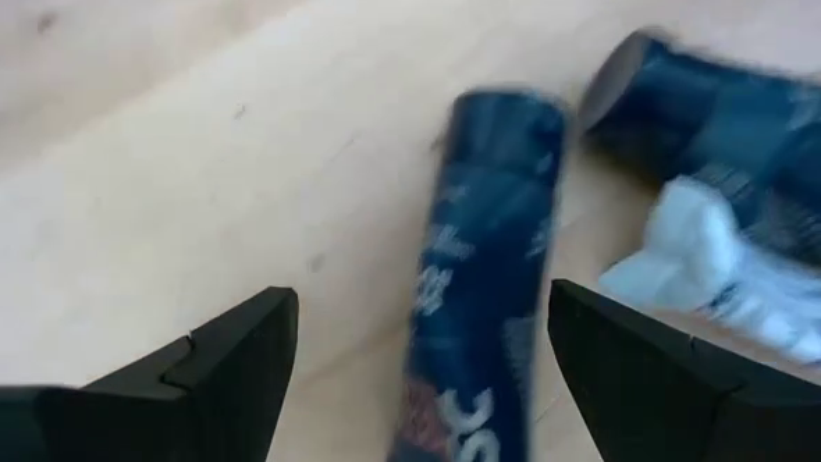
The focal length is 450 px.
I'd like the distance from the camera to the dark blue mini tube at (479, 267). (in mm) Answer in JSON. -> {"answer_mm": 109}
Does the end effector need a leftward or rightward shift to align with the dark blue mini tube at (479, 267)? Answer in JSON. -> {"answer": "right"}
Need to know: does aligning with the white-and-pale-blue tube at (710, 262) require a leftward move of the jaws? Answer in JSON. -> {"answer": false}
Along the gripper's pointing direction, how far is the fingertip plane from the white-and-pale-blue tube at (710, 262), in mm? Answer in JSON. -> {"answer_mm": 10}
